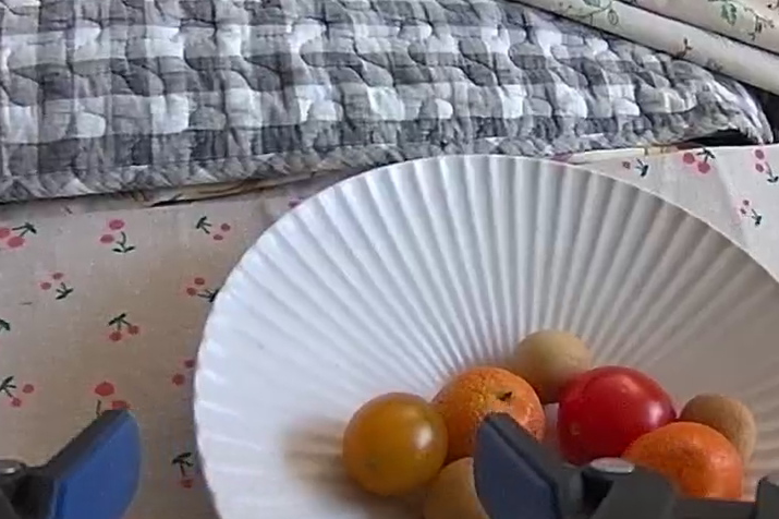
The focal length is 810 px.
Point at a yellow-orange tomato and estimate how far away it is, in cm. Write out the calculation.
Location: (393, 439)
Endpoints: (342, 444), (446, 444)
Apparent size = 446 - 342 = 104 px
True size ~ 2.8 cm
Depth = focal length * true size / apparent size = 810 * 2.8 / 104 = 21.8 cm
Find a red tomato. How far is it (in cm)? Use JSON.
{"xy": [611, 406], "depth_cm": 23.0}
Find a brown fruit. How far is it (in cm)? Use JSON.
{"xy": [454, 514], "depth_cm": 20.4}
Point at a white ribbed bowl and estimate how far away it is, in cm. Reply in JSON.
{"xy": [412, 273], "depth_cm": 27.8}
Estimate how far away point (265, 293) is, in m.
0.251
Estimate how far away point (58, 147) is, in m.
0.317
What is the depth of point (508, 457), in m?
0.117
